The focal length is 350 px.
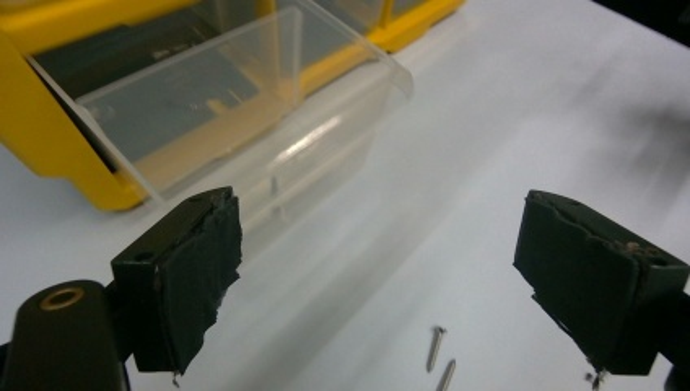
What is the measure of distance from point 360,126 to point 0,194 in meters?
0.23

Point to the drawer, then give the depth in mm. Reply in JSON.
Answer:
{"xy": [244, 123], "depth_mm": 224}

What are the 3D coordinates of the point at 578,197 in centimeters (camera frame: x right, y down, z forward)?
(17.8, 0.1, 26.8)

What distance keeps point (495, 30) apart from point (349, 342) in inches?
13.63

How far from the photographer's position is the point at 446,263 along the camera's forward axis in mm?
226

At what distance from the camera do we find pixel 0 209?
209 millimetres

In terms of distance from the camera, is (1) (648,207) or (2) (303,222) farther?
(1) (648,207)

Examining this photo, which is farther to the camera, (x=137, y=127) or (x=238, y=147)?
(x=238, y=147)

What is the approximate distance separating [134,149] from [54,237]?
89 mm

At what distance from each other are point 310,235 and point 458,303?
100mm

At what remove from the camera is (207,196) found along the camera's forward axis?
9.1 cm

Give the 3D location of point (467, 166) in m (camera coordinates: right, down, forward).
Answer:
(0.094, -0.022, 0.269)

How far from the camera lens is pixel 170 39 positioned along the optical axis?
174 mm

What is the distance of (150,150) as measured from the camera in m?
0.18

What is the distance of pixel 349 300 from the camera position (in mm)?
206

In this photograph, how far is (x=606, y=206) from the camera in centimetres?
26.7

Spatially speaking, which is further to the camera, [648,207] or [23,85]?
[648,207]

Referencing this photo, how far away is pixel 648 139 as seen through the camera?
0.31 metres
